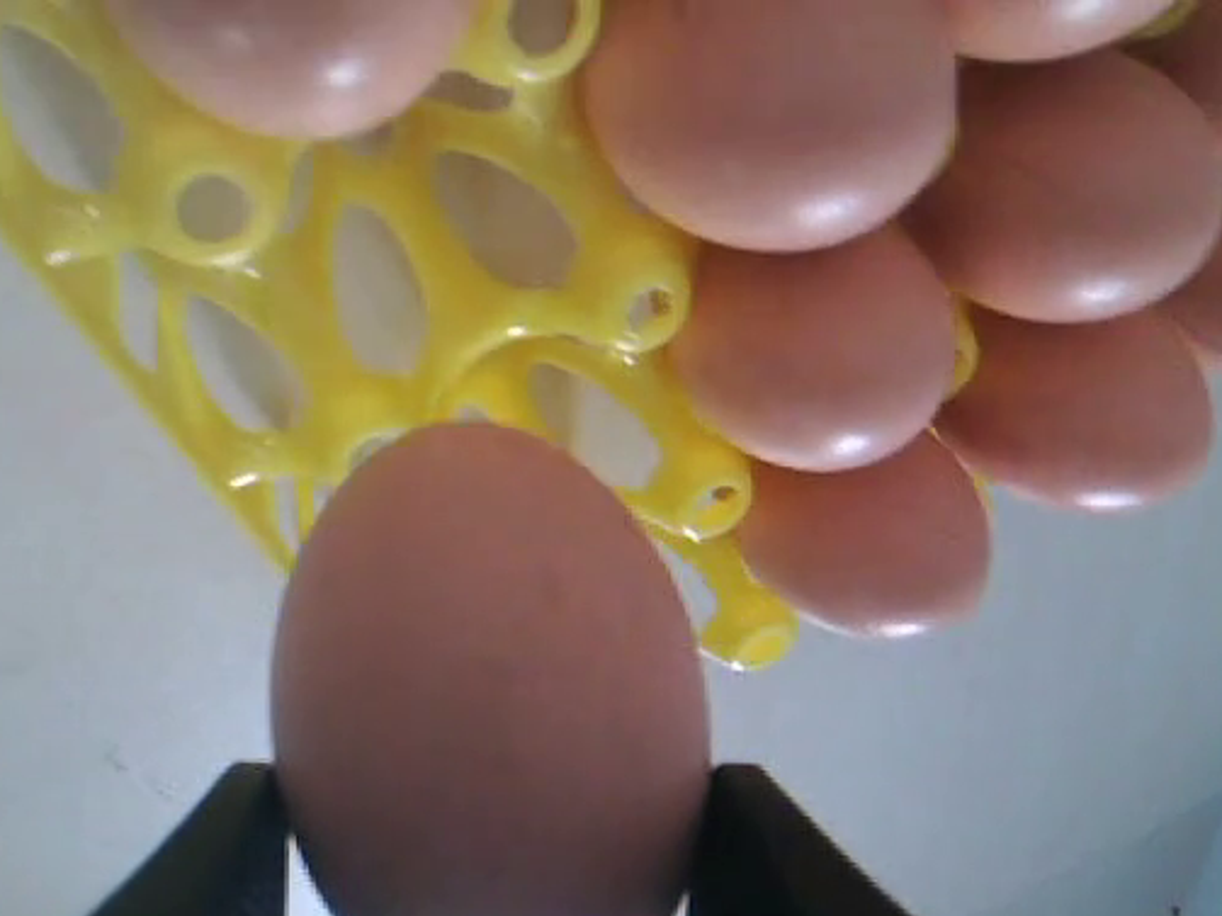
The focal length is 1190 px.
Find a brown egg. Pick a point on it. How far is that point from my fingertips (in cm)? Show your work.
Where the fingertips would meet: at (498, 851), depth ≈ 12.0 cm
Brown egg: at (768, 122), depth ≈ 15.3 cm
Ahead = object depth - fingertip depth = 15.3 - 12.0 = 3.3 cm
Right of the fingertips ≈ 3.4 cm
Down from the fingertips ≈ -8.4 cm
Straight-line distance = √(ahead² + right² + down²) = √(3.3² + 3.4² + (-8.4)²) = 9.6 cm
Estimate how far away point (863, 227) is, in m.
0.159
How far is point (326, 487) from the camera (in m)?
0.201
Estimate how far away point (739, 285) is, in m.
0.185
